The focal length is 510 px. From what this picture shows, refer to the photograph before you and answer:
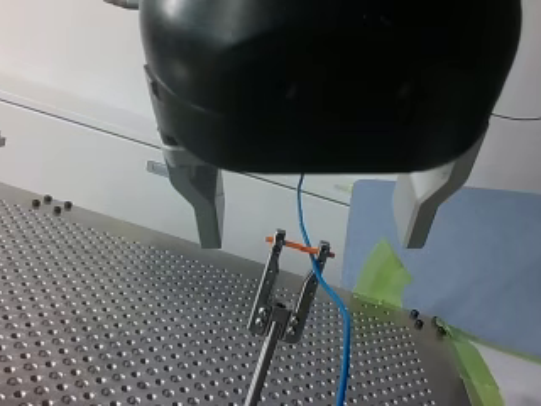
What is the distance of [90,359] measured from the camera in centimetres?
41.1

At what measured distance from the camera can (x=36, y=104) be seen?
115.5cm

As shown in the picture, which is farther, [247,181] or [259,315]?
[247,181]

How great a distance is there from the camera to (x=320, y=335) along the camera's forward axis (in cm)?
57.2

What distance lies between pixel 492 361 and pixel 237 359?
0.357 meters

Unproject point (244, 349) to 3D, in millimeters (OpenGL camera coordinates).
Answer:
(-25, -142, -495)

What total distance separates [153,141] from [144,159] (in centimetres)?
4.6

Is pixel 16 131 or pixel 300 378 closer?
pixel 300 378

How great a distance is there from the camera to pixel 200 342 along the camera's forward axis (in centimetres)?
48.1

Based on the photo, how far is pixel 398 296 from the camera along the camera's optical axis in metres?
0.723

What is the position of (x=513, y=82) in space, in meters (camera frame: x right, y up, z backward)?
(0.569, 0.283, -1.218)

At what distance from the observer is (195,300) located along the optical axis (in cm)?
56.4

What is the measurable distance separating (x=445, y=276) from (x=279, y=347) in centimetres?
47.9

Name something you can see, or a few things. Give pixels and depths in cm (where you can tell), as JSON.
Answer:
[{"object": "cable", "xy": [347, 330]}, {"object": "forked clip post", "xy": [281, 315], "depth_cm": 30.4}]

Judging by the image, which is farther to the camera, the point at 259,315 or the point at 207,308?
the point at 207,308

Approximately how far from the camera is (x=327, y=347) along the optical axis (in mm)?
548

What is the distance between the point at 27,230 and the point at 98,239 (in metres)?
0.081

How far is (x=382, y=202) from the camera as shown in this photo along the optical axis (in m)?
1.074
